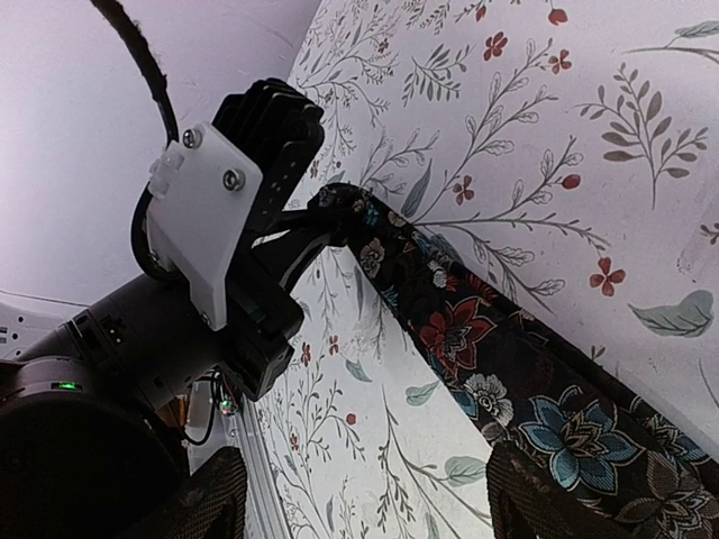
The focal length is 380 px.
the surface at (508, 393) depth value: 12.1 centimeters
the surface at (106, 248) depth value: 59.0 centimeters
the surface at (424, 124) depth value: 20.9 centimeters
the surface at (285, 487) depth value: 29.4 centimeters
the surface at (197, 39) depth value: 46.7 centimeters
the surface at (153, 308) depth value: 14.4 centimeters
